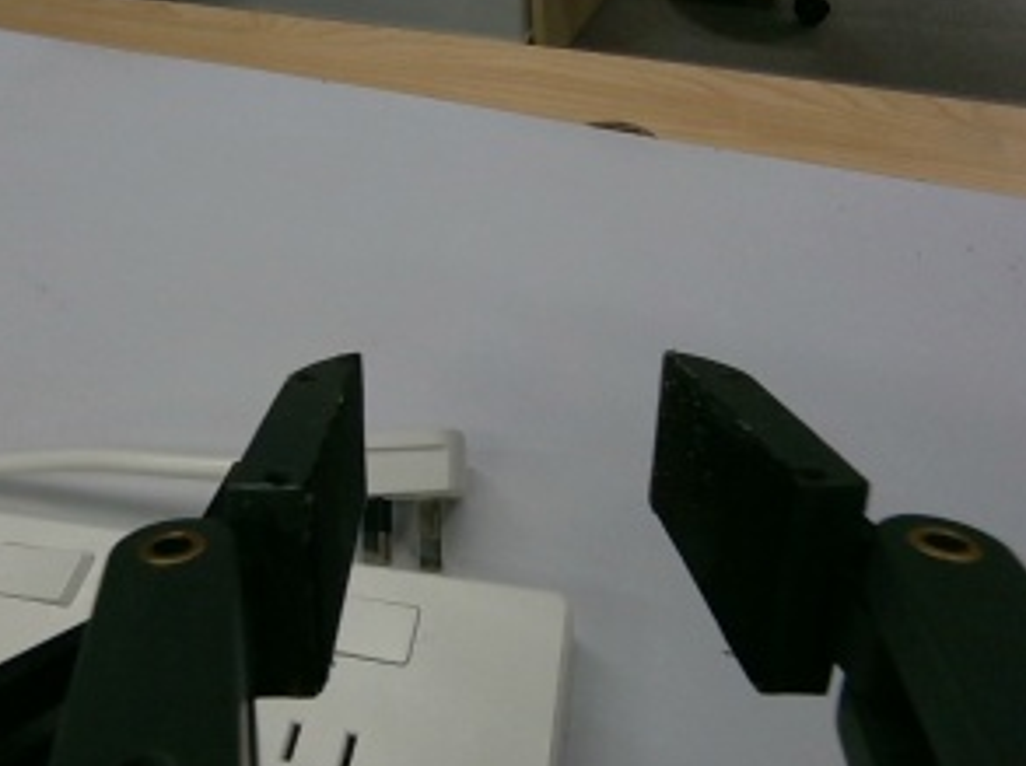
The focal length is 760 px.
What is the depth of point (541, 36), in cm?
142.0
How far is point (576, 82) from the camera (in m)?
0.40
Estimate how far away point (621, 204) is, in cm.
30.1
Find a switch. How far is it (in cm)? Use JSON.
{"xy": [33, 571], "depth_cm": 19.6}
